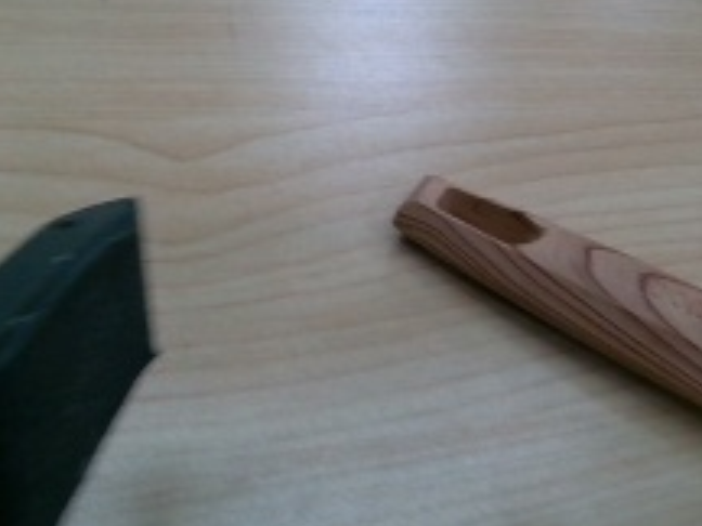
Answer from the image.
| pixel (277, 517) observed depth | 12.0 centimetres |
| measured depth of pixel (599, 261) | 14.4 centimetres |
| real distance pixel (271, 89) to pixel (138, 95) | 3.4 centimetres |
